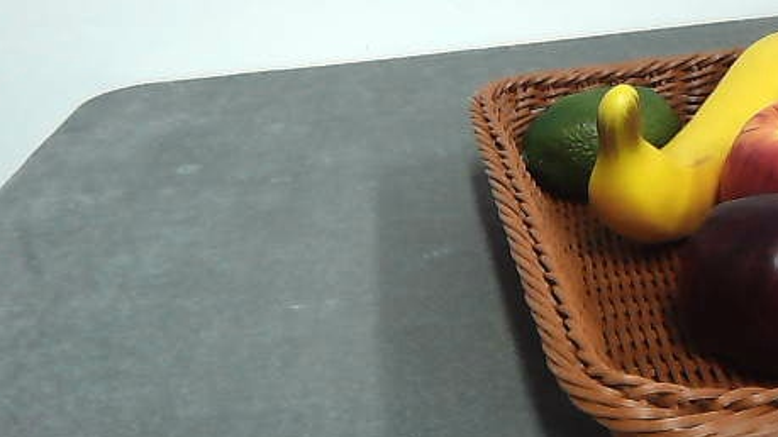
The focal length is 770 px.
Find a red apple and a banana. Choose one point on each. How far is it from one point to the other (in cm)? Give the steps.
Red apple: pixel (773, 268), depth ≈ 25.8 cm
Banana: pixel (653, 195), depth ≈ 32.5 cm
Difference in the image plane ≈ 3.7 cm
Depth difference = 32.5 - 25.8 = 6.7 cm
Straight-line distance = √(difference in the image plane² + depth difference²) = √(3.7² + 6.7²) = 7.7 cm
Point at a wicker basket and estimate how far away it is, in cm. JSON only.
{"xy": [709, 429], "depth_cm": 20.5}
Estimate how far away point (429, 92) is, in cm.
62.8
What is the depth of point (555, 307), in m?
0.25
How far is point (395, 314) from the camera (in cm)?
36.4
